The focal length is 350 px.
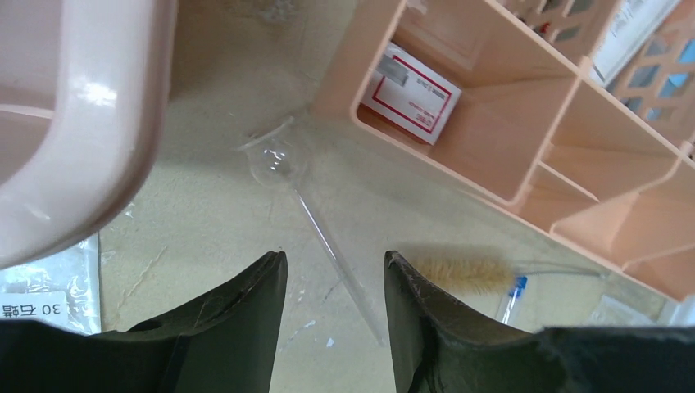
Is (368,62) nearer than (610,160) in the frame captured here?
Yes

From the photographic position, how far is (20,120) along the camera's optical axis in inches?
6.54

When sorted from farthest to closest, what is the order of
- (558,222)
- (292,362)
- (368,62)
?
(292,362) → (558,222) → (368,62)

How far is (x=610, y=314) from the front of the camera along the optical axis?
31.9cm

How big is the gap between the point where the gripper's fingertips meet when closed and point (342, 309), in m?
0.104

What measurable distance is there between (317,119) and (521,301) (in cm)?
21.9

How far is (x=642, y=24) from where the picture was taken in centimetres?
19.8

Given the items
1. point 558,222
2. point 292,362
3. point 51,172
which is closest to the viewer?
point 51,172

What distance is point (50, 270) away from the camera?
181mm

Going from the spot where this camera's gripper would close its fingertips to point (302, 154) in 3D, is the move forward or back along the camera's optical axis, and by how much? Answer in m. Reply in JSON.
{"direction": "forward", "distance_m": 0.060}

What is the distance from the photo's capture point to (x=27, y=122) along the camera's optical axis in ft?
0.548

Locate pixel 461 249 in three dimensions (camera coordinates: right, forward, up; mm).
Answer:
(79, 256, -36)

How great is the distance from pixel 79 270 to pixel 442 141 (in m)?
0.216

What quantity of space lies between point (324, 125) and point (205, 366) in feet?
0.528

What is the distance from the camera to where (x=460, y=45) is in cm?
17.1

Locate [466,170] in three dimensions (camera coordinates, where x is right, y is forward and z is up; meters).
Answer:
(0.060, 0.186, 0.016)

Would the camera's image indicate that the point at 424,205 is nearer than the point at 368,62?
No

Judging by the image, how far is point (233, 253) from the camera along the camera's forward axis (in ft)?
0.688

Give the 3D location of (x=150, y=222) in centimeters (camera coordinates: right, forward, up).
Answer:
(-11.2, 19.3, -1.2)

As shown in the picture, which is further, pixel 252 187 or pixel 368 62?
pixel 252 187

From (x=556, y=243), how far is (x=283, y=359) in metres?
0.227

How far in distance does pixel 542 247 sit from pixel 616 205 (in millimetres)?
59

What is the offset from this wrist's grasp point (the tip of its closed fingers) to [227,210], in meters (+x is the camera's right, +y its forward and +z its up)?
(-0.065, 0.055, 0.019)

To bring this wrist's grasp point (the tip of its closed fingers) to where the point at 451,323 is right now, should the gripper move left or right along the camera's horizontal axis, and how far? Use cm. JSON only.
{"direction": "right", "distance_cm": 2.9}

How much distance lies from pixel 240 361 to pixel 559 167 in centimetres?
22.9

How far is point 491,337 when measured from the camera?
60 mm

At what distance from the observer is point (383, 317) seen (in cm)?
25.0
